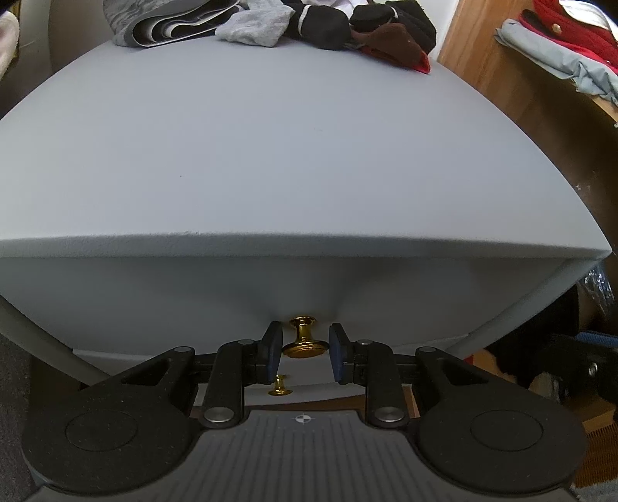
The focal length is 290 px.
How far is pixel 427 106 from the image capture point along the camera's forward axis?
0.592 feet

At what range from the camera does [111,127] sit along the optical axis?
0.348 feet

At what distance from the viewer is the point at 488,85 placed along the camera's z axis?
1.270 ft

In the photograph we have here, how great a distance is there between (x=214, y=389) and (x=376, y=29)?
31.3cm

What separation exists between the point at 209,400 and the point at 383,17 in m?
0.358

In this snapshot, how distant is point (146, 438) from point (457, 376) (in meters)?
0.090

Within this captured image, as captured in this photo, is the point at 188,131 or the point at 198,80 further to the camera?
the point at 198,80

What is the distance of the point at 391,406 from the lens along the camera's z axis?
66mm

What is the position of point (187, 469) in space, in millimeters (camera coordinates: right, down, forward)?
(-24, 40, 43)

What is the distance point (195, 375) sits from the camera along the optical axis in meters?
0.092

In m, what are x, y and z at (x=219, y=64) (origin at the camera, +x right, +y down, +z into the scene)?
(-0.065, -0.143, 0.168)

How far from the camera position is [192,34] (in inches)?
8.20

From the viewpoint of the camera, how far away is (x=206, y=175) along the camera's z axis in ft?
0.316

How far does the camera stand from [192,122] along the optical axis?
115mm

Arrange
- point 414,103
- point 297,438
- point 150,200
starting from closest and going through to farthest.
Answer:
point 297,438
point 150,200
point 414,103

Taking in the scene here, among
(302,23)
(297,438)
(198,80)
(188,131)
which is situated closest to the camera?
(297,438)

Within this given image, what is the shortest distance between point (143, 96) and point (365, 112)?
0.130 metres

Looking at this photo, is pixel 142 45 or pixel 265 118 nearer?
pixel 265 118

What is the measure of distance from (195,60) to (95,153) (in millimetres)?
129

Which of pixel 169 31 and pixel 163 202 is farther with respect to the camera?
pixel 169 31

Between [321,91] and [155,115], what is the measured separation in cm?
9.9

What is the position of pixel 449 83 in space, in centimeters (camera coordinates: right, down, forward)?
(15.1, -19.4, 24.5)

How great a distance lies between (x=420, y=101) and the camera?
18.4 cm
